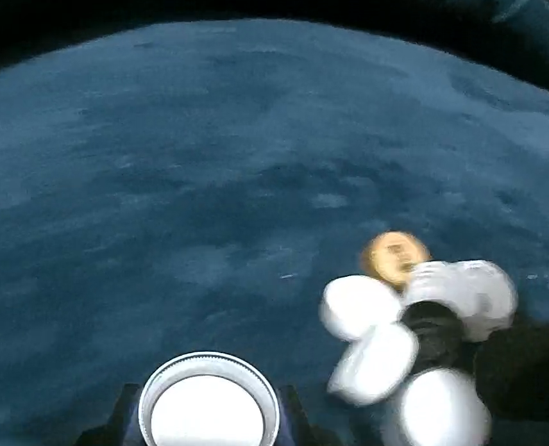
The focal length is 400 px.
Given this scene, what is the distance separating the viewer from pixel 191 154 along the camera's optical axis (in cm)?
22.5

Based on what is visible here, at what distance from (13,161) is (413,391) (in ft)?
0.791

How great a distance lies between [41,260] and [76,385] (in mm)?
64

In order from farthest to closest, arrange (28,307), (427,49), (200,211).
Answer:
1. (427,49)
2. (200,211)
3. (28,307)

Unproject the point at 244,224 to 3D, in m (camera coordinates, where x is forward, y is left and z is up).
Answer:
(0.188, 0.014, -0.001)

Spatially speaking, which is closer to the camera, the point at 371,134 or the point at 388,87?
the point at 371,134

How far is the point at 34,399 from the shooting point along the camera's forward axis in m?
0.110

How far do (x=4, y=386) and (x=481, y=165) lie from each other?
34.1 centimetres

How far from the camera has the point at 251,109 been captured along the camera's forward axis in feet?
0.891

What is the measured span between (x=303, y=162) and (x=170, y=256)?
10.6 centimetres

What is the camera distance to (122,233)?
17.1 centimetres

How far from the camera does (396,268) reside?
16.8cm

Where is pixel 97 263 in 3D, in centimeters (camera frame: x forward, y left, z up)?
(15.6, 7.6, -1.6)

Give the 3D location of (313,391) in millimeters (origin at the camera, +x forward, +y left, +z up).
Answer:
(133, -15, -60)

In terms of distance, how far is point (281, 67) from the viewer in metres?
0.331

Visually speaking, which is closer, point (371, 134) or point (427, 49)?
point (371, 134)

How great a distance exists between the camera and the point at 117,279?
15.2 cm

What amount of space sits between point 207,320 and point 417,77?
0.363 metres

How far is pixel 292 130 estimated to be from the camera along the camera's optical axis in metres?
0.261

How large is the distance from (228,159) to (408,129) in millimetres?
157

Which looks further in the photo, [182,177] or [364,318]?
[182,177]

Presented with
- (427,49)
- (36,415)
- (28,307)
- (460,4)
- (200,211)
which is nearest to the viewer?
(36,415)

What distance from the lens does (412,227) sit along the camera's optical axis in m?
0.213
